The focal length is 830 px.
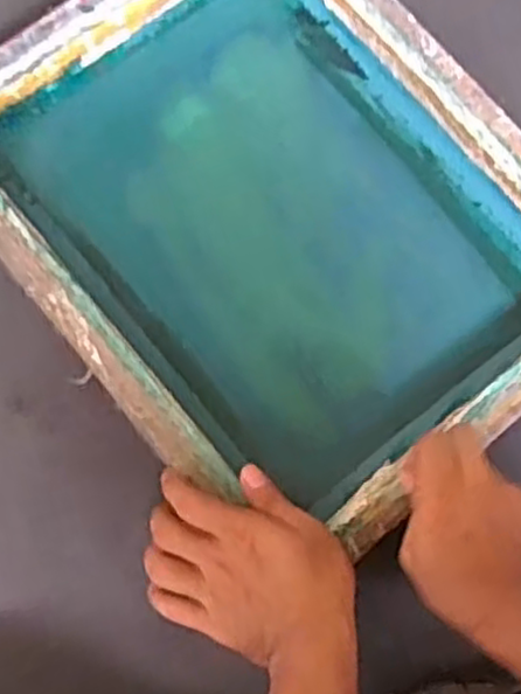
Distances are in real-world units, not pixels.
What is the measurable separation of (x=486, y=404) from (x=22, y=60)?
42.7 centimetres

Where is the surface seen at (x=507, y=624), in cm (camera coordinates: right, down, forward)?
(14.4, 16.2, 46.5)

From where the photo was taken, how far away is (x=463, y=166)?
25.43 inches

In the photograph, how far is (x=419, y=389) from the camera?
0.610m

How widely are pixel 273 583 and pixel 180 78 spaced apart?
402 millimetres

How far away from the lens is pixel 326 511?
1.914 feet

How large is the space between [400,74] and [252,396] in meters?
0.280

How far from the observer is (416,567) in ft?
1.665

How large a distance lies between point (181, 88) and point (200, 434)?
0.923 feet

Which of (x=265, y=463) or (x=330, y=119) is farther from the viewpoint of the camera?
(x=330, y=119)

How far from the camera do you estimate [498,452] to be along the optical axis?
0.580 m

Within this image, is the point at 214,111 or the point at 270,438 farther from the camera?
the point at 214,111

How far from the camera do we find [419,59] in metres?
0.635

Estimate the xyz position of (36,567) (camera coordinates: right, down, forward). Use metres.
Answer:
(-0.161, 0.162, 0.618)

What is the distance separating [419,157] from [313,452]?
0.247 m

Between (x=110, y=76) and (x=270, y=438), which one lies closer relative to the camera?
(x=270, y=438)

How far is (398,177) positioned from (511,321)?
14.3 centimetres

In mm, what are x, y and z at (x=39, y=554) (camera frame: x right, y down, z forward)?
(-160, 153, 619)

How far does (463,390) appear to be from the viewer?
609 mm

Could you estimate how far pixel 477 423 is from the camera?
568mm

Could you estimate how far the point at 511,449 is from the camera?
0.579 metres
